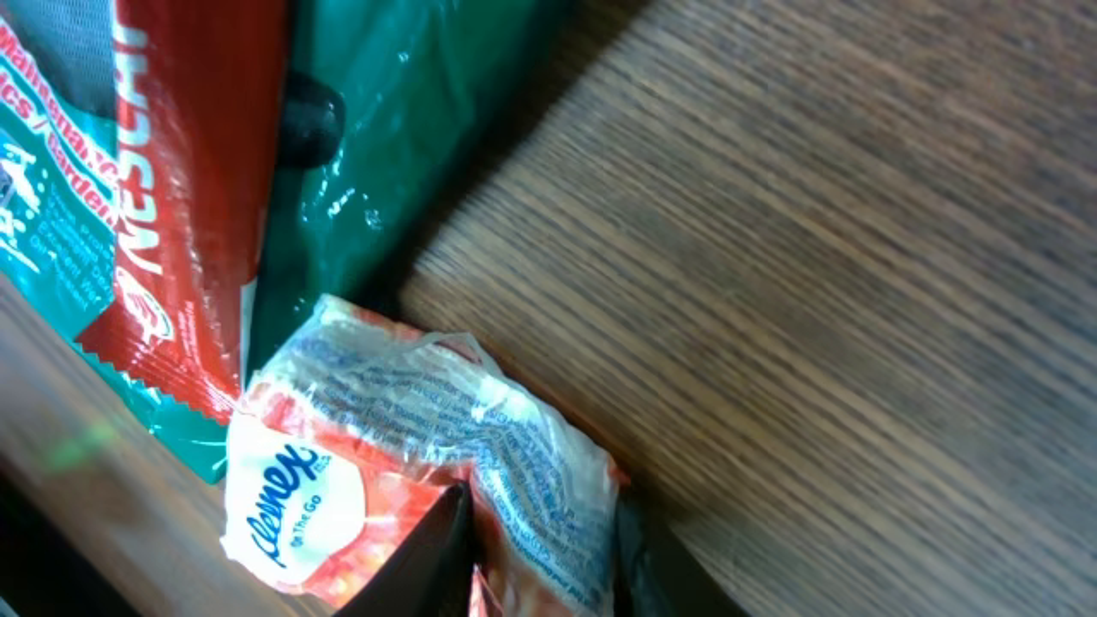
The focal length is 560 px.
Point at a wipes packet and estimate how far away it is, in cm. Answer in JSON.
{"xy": [386, 413], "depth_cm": 8.2}
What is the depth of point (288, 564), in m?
0.092
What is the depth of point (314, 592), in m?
0.094
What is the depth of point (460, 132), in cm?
7.5
